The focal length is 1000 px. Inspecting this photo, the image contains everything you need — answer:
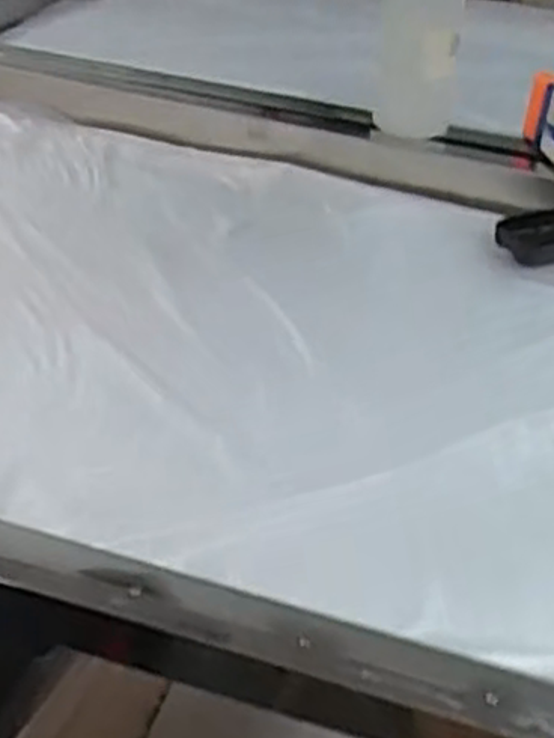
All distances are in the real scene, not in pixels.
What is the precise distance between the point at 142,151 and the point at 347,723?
653 millimetres

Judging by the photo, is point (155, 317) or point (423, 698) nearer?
point (423, 698)

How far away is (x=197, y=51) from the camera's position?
4.372ft

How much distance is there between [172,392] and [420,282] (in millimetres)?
233

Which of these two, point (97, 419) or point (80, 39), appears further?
point (80, 39)

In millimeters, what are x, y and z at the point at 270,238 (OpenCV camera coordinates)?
(-5, -105, 803)

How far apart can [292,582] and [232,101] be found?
593mm

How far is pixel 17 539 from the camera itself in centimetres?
45.7

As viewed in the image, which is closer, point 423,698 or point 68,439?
point 423,698

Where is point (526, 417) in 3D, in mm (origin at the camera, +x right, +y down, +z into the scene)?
(155, 31, 613)

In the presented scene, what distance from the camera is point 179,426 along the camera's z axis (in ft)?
1.943

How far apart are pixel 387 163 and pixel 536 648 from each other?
0.569 m

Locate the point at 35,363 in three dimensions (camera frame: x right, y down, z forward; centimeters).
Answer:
(-14.8, -0.4, 63.4)

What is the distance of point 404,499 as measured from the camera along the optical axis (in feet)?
1.789

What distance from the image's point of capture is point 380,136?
36.63 inches

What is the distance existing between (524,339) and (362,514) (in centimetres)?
23.4

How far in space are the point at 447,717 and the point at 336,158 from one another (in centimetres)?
63.6

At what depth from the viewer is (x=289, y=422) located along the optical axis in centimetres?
59.9

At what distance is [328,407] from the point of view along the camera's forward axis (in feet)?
2.022

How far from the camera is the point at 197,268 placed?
762 millimetres

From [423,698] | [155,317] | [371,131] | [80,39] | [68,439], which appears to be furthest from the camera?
[80,39]

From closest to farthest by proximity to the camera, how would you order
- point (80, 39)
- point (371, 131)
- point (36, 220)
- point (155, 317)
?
point (155, 317) → point (36, 220) → point (371, 131) → point (80, 39)

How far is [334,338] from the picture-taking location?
68.4 cm
